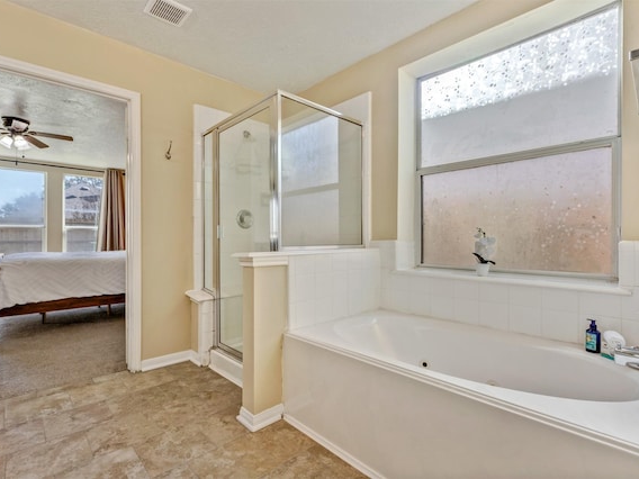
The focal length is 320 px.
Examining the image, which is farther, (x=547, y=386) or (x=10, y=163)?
(x=10, y=163)

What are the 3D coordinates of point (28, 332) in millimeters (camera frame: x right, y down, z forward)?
(-3181, 1013, 3374)

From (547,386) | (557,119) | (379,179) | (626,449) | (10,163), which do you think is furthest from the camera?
(10,163)

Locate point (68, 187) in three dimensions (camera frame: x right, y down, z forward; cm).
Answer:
(-477, -99, 587)

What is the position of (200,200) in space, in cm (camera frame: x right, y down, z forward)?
(-104, -34, 277)

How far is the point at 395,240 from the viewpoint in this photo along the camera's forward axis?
243 centimetres

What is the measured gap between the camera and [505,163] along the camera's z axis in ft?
6.89

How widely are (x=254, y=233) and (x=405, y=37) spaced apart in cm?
180

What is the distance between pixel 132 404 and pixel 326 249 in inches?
63.0

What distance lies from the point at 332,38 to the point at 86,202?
605 centimetres

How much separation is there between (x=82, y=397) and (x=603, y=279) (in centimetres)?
316

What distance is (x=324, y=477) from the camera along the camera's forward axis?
4.55 feet

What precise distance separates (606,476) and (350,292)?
1.49 meters

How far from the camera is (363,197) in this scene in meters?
2.61

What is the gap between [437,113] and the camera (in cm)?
245

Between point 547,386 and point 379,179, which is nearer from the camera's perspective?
point 547,386

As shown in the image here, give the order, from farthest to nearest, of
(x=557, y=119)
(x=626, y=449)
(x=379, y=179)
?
(x=379, y=179)
(x=557, y=119)
(x=626, y=449)

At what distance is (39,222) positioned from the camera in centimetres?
558

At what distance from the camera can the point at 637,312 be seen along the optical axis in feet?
5.01

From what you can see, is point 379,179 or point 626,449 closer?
point 626,449

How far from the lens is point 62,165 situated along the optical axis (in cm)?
571

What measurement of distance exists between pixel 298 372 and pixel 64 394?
5.36 ft

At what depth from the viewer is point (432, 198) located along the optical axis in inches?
97.2
